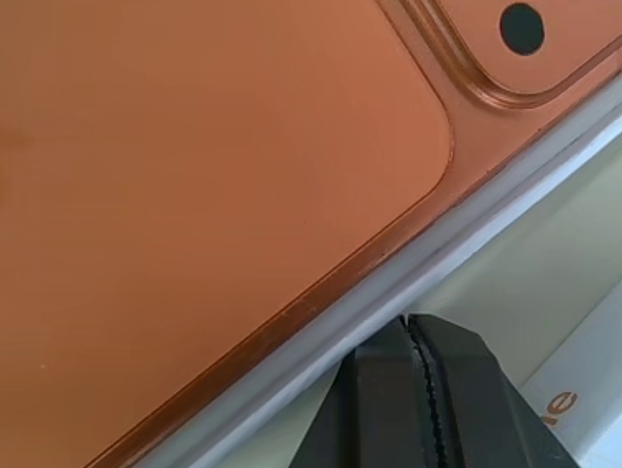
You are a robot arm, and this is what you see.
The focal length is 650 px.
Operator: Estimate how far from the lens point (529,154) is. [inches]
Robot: The depth is 3.6 inches.
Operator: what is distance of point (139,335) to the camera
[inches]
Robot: 3.1 inches, roughly.
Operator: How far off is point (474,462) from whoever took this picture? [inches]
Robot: About 2.4 inches from the camera.
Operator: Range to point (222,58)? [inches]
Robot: About 3.3 inches.
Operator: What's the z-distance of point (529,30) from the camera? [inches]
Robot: 3.6 inches or so.
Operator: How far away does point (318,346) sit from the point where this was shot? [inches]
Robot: Estimated at 3.3 inches.
